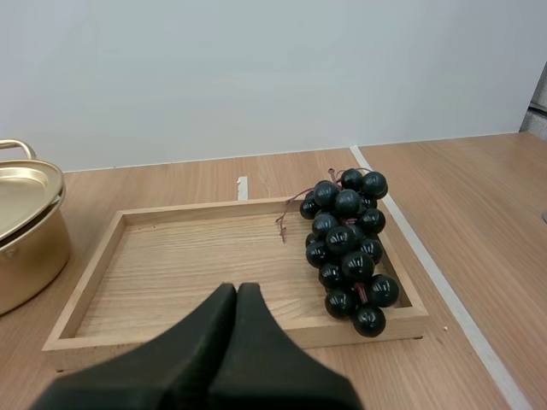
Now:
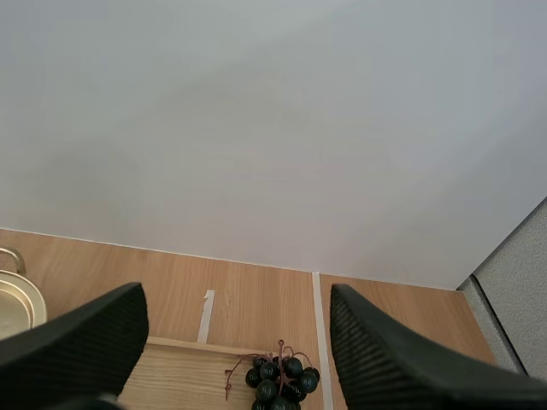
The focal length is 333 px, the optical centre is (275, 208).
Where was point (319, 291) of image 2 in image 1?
[362, 157]
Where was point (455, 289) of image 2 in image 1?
[519, 130]
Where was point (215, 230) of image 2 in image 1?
[232, 112]
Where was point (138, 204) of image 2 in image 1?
[145, 98]
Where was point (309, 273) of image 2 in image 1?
[347, 148]
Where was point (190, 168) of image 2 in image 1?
[187, 28]
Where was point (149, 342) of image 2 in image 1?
[183, 208]
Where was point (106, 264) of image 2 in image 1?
[128, 179]
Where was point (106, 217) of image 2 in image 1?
[118, 127]
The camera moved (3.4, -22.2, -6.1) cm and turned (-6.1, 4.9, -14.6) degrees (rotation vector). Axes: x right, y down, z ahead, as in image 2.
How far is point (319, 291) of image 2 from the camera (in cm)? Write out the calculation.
Match in image 1: (362, 157)
Lens distortion: small
Corrected for the turn = (362, 157) rotated by (6.1, -4.9, 14.6) degrees = (348, 142)
Parallax in y = 142 − 291 = -149 px
Pixels from centre = 142 − 208 = -66 px
Depth = (focal length × move down − pixels from centre × move ahead) ÷ parallax = (333 × (-22.2) − (-66) × (-6.1)) ÷ (-149) = (-7392.6 − 402.6) ÷ (-149) = -7795.2 ÷ (-149) = 52.3 cm
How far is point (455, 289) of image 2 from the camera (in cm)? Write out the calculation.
Match in image 1: (519, 130)
Lens distortion: small
Corrected for the turn = (519, 130) rotated by (6.1, -4.9, 14.6) degrees = (498, 157)
Parallax in y = 157 − 289 = -132 px
Pixels from centre = 157 − 208 = -51 px
Depth = (focal length × move down − pixels from centre × move ahead) ÷ parallax = (333 × (-22.2) − (-51) × (-6.1)) ÷ (-132) = (-7392.6 − 311.1) ÷ (-132) = -7703.7 ÷ (-132) = 58.4 cm
